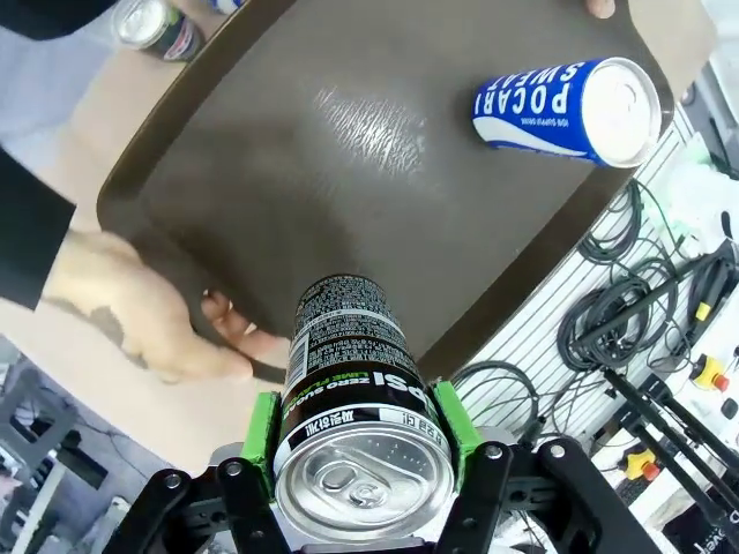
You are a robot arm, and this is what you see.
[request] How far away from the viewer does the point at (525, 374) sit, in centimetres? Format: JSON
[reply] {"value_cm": 79.2}
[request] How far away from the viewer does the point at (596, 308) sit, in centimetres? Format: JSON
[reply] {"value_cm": 73.3}
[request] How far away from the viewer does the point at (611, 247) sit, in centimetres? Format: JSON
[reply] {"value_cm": 71.3}
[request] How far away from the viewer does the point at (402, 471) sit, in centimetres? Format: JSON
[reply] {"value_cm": 10.7}
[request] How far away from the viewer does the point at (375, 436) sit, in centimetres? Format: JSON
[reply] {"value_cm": 10.4}
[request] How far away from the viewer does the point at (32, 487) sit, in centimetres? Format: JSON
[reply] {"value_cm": 150.4}
